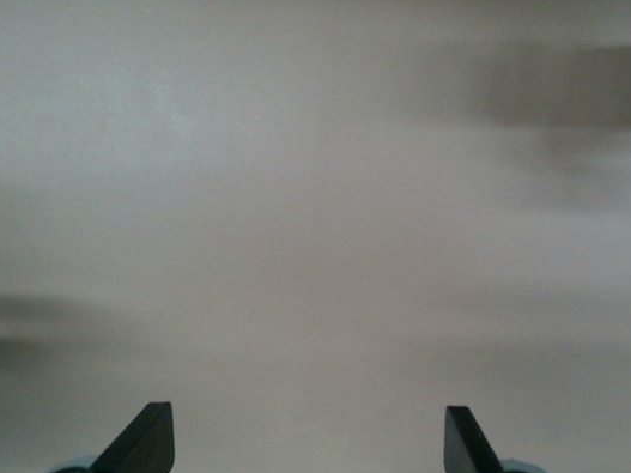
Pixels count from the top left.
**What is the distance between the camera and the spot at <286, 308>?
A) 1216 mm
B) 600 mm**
B

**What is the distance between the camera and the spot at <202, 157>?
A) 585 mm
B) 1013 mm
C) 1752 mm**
A

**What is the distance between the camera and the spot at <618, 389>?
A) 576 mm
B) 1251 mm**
A

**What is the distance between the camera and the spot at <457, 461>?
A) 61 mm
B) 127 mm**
B

